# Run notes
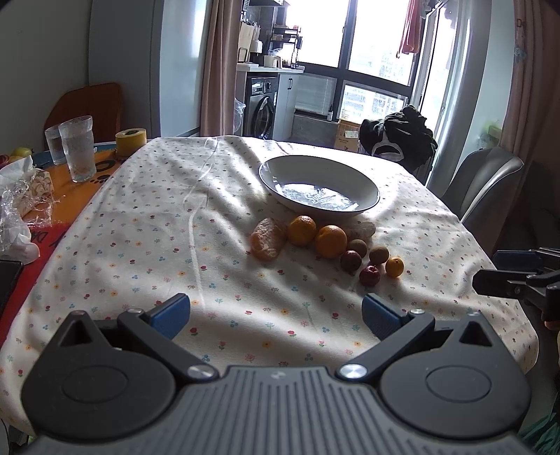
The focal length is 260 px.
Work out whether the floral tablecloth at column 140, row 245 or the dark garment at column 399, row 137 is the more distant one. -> The dark garment
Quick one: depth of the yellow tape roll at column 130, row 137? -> Roughly 51.0 cm
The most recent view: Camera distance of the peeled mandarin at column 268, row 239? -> Roughly 31.4 cm
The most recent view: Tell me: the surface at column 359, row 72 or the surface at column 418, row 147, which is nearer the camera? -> The surface at column 418, row 147
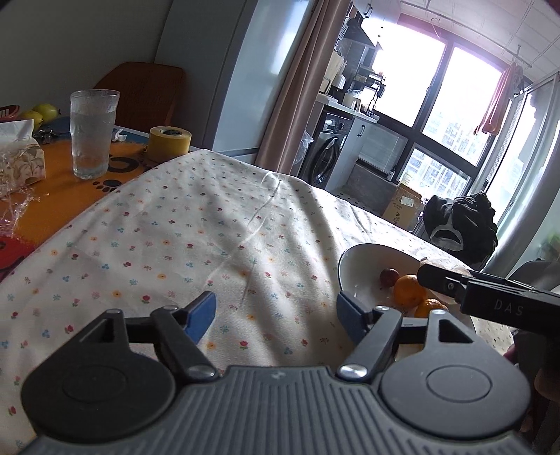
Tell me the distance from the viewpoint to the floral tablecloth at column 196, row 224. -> Roughly 30.2 cm
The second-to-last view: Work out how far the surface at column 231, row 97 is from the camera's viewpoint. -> Roughly 131.6 cm
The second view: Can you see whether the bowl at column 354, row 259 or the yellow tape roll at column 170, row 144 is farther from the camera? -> The yellow tape roll
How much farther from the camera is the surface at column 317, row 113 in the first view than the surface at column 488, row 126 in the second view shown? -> 137.4 cm
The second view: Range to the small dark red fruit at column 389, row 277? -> Roughly 30.6 cm
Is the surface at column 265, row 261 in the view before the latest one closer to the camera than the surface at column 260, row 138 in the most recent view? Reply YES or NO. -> YES
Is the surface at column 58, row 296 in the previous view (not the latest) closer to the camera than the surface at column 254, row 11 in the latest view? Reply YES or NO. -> YES
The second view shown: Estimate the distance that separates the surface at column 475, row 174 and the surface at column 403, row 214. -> Roughly 97.3 cm
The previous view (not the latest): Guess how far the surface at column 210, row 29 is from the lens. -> Roughly 97.8 cm
